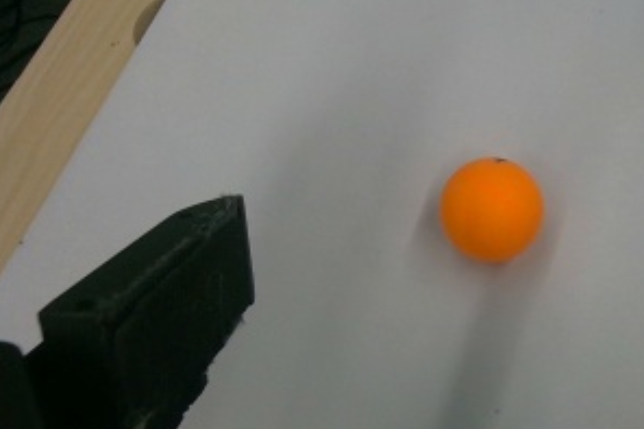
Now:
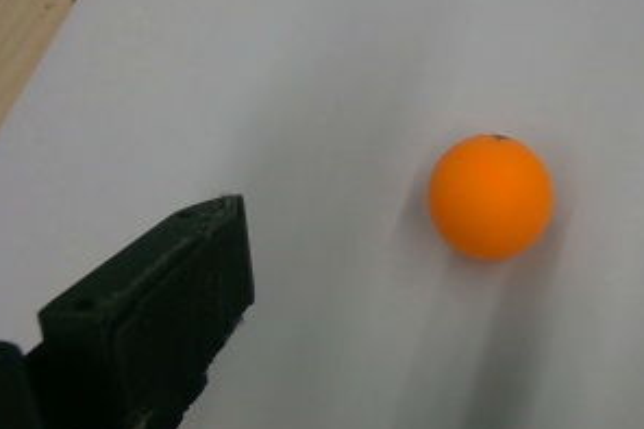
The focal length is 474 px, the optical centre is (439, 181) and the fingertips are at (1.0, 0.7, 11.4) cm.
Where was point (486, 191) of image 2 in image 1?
[487, 204]
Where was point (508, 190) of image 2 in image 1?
[504, 204]
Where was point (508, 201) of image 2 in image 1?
[504, 213]
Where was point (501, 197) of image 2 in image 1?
[499, 209]
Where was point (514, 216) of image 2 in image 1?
[511, 225]
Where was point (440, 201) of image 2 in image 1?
[449, 212]
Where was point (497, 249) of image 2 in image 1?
[495, 254]
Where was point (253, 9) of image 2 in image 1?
[287, 46]
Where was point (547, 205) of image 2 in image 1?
[539, 216]
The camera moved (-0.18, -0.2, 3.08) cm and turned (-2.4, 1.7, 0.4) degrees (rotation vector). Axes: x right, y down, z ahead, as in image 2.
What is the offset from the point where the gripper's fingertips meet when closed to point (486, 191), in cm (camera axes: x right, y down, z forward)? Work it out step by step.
In image 1: (487, 204)
Lens distortion: small
Without the rotation = (487, 204) rotated by (2.4, -1.7, -0.4) degrees = (473, 184)
Disparity in x = 473 - 486 = -13 px
Pixels from centre = 473 - 439 = 34 px
Depth = (focal length × move right - pixels from centre × move ahead) / disparity = (474 × (-0.18) - 34 × 3.08) / (-13) = (-85.32 - 104.72) / (-13) = -190.04 / (-13) = 14.6 cm
Right of the camera = (x - centre x) × depth / focal length = (486 - 439) × 14.6 / 474 = 1.4 cm
Down from the camera = (y - centre y) × depth / focal length = (191 - 181) × 14.6 / 474 = 0.3 cm
From the fingertips = (right, down, depth) - fingertips = (1.4, 0.3, 14.6) - (1.0, 0.7, 11.4) = (0.4, -0.4, 3.2) cm
Between the fingers? no
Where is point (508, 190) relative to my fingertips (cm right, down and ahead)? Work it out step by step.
In image 1: (504, 204)
Lens distortion: small
Without the rotation = (504, 204) rotated by (2.4, -1.7, -0.4) degrees = (490, 184)
Disparity in x = 490 - 508 = -18 px
Pixels from centre = 490 - 439 = 51 px
Depth = (focal length × move right - pixels from centre × move ahead) / disparity = (474 × (-0.18) - 51 × 3.08) / (-18) = (-85.32 - 157.08) / (-18) = -242.4 / (-18) = 13.5 cm
Right of the camera = (x - centre x) × depth / focal length = (508 - 439) × 13.5 / 474 = 2.0 cm
Down from the camera = (y - centre y) × depth / focal length = (190 - 181) × 13.5 / 474 = 0.3 cm
From the fingertips = (right, down, depth) - fingertips = (2.0, 0.3, 13.5) - (1.0, 0.7, 11.4) = (1.0, -0.4, 2.1) cm
Between the fingers? no
